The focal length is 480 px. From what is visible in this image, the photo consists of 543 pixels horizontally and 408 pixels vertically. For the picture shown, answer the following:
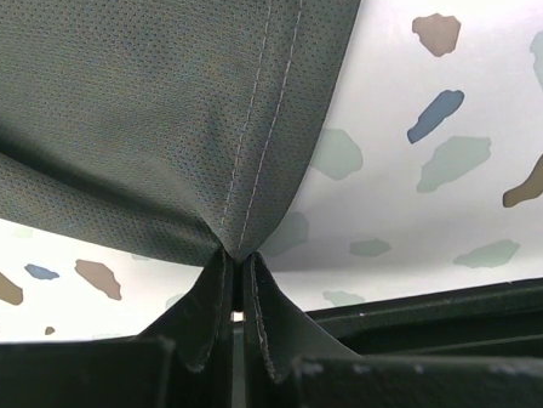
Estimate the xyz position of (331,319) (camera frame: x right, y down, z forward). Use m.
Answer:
(0.020, 0.039, 0.161)

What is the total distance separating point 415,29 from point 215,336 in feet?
0.254

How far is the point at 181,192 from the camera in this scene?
0.134 meters

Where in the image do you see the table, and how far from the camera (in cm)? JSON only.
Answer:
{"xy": [476, 54], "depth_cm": 10.8}

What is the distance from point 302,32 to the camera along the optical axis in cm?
10.5

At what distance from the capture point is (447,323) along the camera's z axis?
6.25 inches

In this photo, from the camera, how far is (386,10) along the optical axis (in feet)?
0.341

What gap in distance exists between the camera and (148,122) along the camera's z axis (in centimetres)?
12.2

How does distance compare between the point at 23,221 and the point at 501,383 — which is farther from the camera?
the point at 23,221

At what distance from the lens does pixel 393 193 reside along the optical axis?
0.132m

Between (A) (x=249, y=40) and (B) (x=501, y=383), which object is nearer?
(B) (x=501, y=383)

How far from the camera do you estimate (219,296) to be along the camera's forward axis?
0.103 m

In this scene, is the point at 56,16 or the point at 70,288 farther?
the point at 70,288

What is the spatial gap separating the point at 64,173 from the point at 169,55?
4.9 centimetres

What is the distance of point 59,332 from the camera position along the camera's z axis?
0.181 metres

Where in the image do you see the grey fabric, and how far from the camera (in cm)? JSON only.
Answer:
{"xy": [89, 66], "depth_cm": 11.5}

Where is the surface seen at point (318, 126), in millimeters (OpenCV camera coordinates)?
(11, -19, 119)

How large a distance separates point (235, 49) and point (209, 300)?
5.7 centimetres

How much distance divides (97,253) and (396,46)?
0.359 feet
